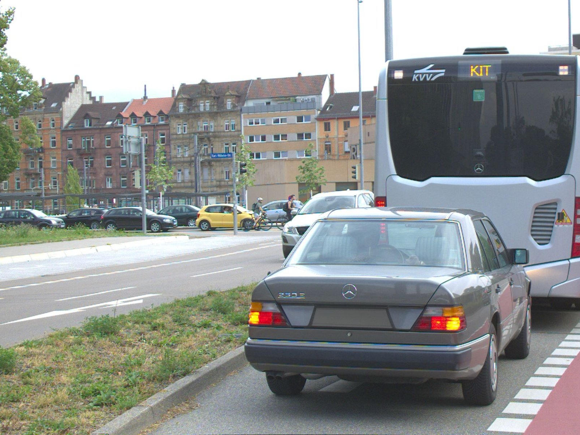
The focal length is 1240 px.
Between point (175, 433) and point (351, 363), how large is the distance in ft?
4.08

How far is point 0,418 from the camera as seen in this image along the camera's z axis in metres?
8.08

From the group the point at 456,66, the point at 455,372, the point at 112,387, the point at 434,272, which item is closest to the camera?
the point at 455,372

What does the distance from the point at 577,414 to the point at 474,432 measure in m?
1.10

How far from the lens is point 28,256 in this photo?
1363 inches

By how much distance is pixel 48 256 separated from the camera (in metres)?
35.6

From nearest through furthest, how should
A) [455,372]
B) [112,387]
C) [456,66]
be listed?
[455,372] → [112,387] → [456,66]

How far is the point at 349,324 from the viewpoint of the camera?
832 centimetres

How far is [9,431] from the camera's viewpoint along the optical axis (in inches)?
299

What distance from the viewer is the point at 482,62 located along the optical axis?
14168mm

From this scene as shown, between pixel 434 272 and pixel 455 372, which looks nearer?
pixel 455 372

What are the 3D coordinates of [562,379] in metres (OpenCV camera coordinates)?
(2.34, 1.38, 10.65)

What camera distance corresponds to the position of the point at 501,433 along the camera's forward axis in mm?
8209

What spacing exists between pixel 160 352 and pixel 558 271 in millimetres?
4849

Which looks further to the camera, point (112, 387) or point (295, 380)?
point (112, 387)

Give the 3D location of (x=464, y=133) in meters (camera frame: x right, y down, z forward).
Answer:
(2.00, -0.96, 14.25)

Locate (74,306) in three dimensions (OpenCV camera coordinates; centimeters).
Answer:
(-326, 134, 1881)

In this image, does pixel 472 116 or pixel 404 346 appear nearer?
pixel 404 346

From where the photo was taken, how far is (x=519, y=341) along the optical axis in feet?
33.0

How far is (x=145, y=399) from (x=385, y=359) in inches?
66.1

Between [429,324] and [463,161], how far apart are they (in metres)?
6.38

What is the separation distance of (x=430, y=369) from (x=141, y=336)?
5.49 meters

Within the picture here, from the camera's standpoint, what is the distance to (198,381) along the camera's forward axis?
9.64 metres
